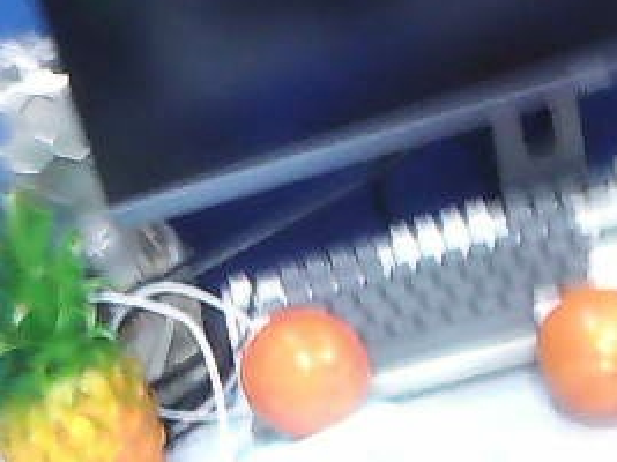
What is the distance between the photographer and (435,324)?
0.704 meters

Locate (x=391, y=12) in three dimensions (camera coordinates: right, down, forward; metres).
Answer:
(0.049, -0.128, 0.615)

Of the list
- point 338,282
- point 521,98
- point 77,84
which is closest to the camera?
point 77,84

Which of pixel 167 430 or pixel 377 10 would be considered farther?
pixel 167 430

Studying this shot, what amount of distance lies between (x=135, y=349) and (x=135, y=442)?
0.291ft

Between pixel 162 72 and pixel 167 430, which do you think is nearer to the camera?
pixel 162 72

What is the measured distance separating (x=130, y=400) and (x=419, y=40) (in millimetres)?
273

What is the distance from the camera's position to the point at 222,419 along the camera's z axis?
0.686 meters

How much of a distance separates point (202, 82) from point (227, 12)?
44mm

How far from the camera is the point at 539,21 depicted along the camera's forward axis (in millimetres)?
638

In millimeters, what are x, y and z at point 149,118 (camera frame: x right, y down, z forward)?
(-94, -66, 611)

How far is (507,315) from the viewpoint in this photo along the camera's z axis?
699 millimetres

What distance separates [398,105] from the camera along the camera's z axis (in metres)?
0.643

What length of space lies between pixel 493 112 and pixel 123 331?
0.274 metres

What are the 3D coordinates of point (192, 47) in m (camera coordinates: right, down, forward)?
(-0.066, -0.106, 0.598)

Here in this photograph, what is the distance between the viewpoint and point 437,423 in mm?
674

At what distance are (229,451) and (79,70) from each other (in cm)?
26.1

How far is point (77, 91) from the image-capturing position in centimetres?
59.4

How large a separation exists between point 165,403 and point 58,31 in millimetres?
270

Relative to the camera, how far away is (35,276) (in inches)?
23.06

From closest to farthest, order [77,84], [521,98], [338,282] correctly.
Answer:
[77,84], [521,98], [338,282]

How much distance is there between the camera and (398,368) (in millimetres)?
683

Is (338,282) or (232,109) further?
(338,282)
